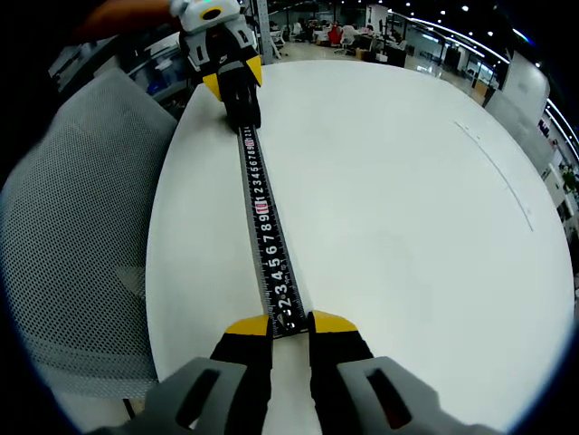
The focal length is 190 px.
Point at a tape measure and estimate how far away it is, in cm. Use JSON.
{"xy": [276, 281], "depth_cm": 12.9}
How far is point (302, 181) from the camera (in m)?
0.186
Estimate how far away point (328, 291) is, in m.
0.134
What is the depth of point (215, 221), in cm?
17.0
